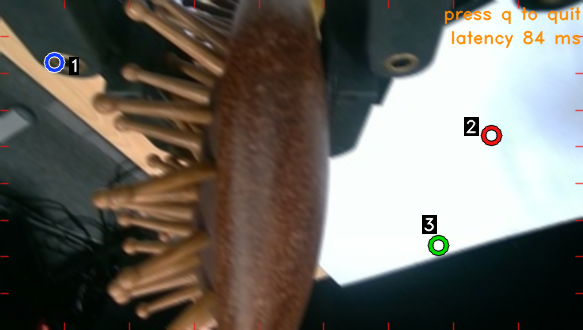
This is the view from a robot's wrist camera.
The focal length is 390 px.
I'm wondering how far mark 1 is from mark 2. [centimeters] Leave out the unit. 41.6
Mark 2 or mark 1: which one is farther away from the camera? mark 2
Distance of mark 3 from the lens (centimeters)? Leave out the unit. 52.8
